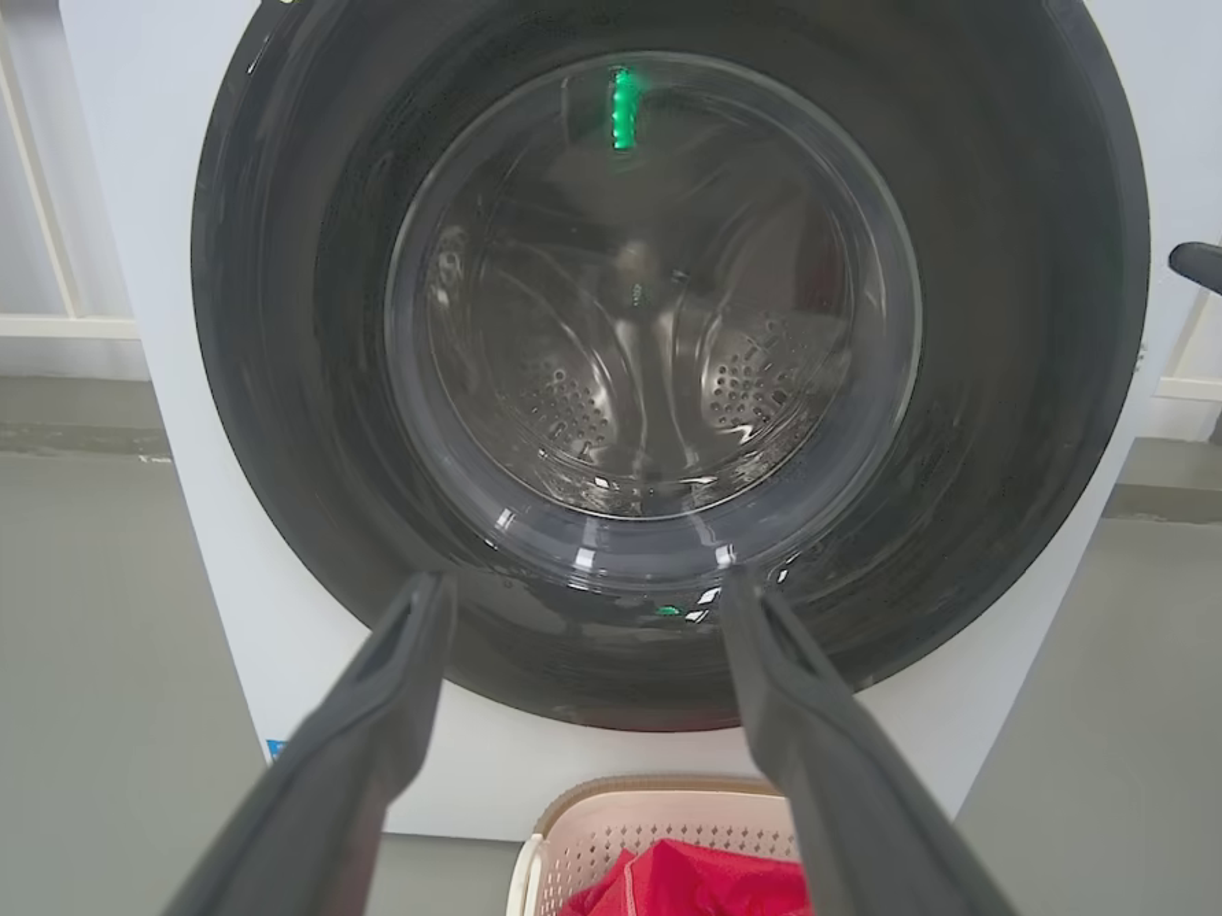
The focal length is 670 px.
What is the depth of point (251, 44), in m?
0.292
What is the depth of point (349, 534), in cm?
40.8
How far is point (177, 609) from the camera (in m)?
0.895
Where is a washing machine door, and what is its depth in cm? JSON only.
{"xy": [285, 413], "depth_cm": 37.6}
